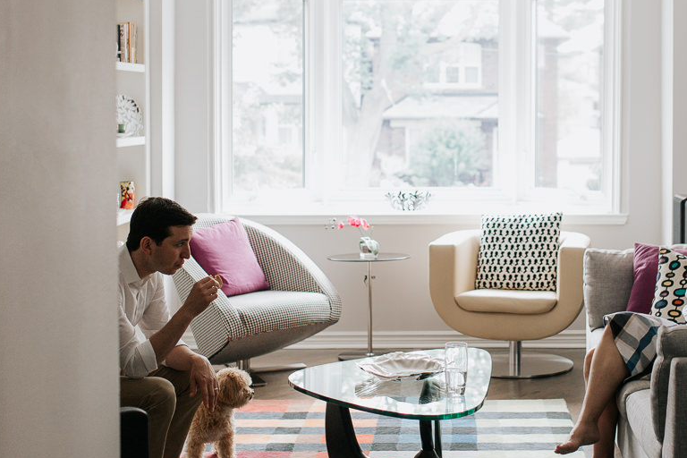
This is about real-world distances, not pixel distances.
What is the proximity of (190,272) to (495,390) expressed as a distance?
1642 mm

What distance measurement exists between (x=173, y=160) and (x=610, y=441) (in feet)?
10.9

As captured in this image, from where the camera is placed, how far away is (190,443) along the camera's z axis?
351 cm

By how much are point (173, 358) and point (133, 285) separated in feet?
0.90

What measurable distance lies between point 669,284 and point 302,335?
6.37 ft

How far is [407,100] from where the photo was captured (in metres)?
5.86

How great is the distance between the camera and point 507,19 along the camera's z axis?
5.67m

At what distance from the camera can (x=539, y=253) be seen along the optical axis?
197 inches

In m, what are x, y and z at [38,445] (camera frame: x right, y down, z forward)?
(-0.45, 0.32, 1.48)

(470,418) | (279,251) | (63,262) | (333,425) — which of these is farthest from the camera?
(279,251)

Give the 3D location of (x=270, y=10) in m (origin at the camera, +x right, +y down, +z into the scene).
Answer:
(-0.46, -1.40, 5.81)

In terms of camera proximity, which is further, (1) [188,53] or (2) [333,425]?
(1) [188,53]

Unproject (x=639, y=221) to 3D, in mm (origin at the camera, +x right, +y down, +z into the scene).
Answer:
(1804, -38, 5370)

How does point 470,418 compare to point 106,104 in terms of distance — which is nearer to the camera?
point 106,104

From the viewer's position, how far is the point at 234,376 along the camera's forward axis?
3394 mm

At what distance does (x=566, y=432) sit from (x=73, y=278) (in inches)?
112

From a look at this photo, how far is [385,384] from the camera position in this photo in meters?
3.42

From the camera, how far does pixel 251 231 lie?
5.12 meters

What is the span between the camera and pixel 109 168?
1.72m

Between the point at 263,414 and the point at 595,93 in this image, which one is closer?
the point at 263,414

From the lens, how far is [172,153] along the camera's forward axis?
565 centimetres

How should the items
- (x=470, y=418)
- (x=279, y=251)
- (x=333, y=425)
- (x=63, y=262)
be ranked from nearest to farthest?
(x=63, y=262) < (x=333, y=425) < (x=470, y=418) < (x=279, y=251)

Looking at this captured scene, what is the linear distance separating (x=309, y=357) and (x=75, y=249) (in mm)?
3947
